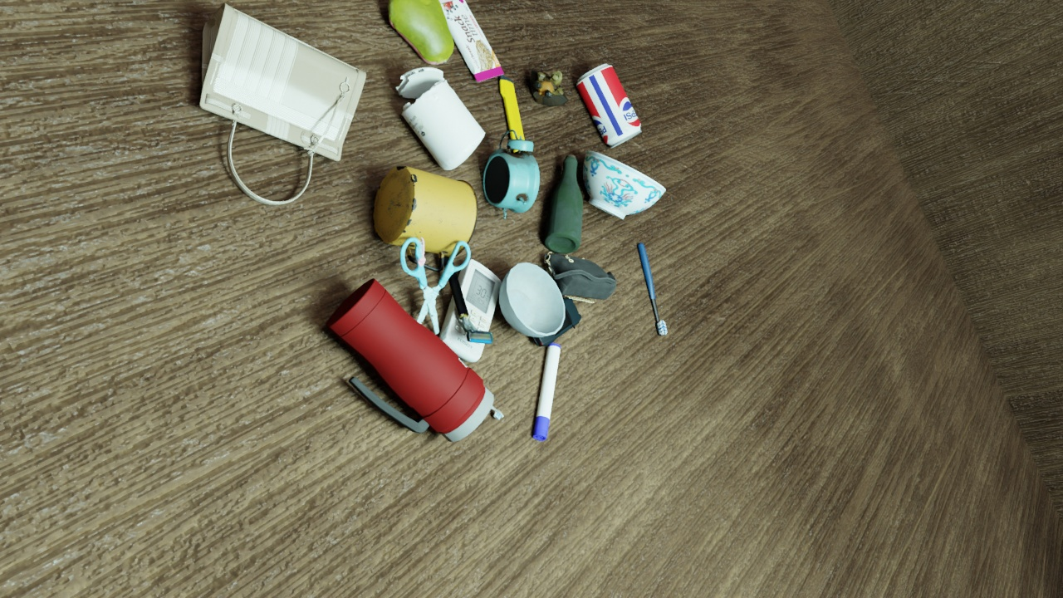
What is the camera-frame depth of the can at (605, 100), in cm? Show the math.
Edge pixels: (590, 69), (627, 141)
True size across the line of sight ≈ 14.1 cm
Size in the image = sqrt((627 - 590)^2 + (141 - 69)^2) = 81 px
Focal length ≈ 760 px
Distance = focal length * true size / size in the image = 760 * 14.1 / 81 = 132.3 cm
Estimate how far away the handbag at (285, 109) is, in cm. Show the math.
Edge pixels: (202, 34), (356, 110)
True size across the line of sight ≈ 19.6 cm
Size in the image = sqrt((356 - 202)^2 + (110 - 34)^2) = 172 px
Distance = focal length * true size / size in the image = 760 * 19.6 / 172 = 86.6 cm
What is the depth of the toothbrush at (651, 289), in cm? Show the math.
Edge pixels: (638, 243), (663, 335)
True size across the line of sight ≈ 16.7 cm
Size in the image = sqrt((663 - 638)^2 + (335 - 243)^2) = 95 px
Distance = focal length * true size / size in the image = 760 * 16.7 / 95 = 133.6 cm
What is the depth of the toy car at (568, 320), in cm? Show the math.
Edge pixels: (573, 301), (537, 345)
True size across the line of sight ≈ 8.3 cm
Size in the image = sqrt((573 - 537)^2 + (345 - 301)^2) = 57 px
Distance = focal length * true size / size in the image = 760 * 8.3 / 57 = 110.7 cm
